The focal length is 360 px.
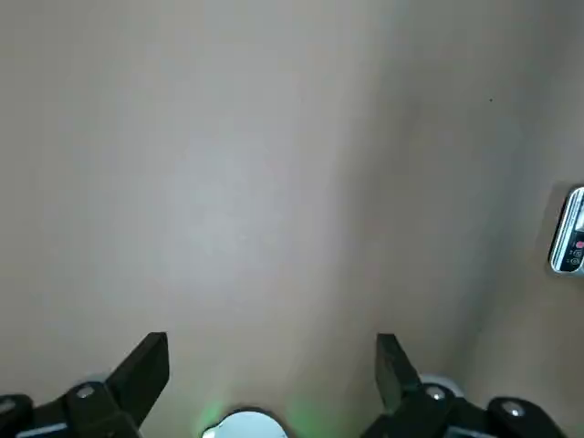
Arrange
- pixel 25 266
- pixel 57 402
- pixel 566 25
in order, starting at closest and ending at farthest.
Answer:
pixel 57 402, pixel 566 25, pixel 25 266

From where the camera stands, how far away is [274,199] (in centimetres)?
60.1

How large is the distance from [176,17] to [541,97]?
1.925 ft

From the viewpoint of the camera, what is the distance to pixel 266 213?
1.991 feet

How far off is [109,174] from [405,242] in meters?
0.519

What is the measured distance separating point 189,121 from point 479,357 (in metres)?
0.670

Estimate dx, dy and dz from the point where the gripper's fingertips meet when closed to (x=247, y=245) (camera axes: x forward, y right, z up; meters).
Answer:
(0.464, -0.072, 0.012)

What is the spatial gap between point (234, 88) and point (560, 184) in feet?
1.842

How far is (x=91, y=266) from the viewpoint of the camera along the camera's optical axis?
63.4 centimetres

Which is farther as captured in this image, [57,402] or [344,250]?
[344,250]

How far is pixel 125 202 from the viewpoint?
60.7cm

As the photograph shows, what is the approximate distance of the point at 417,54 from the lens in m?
0.547

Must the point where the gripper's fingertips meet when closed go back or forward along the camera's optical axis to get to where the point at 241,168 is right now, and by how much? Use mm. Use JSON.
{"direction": "forward", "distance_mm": 435}

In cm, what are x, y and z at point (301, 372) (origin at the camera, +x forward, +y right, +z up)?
(67.2, 1.5, -28.3)

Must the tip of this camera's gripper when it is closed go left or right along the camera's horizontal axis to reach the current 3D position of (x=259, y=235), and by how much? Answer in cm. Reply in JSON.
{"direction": "left", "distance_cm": 5.1}

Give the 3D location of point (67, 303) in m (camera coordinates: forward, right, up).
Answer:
(0.650, -0.420, -0.147)

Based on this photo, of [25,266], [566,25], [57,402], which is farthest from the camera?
[25,266]

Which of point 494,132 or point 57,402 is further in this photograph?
point 494,132

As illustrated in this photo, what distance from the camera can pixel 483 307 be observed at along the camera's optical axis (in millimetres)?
637

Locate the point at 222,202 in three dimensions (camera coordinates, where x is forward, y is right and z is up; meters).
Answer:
(0.604, -0.121, 0.037)

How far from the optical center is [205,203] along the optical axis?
60.5 cm

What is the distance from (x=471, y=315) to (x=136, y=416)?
0.651 meters

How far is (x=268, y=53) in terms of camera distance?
1.808 ft

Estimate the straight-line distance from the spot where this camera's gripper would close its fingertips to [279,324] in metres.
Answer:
0.513

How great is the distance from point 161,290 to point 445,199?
0.525 metres

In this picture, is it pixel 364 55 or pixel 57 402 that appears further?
pixel 364 55

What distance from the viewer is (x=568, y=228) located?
585 mm
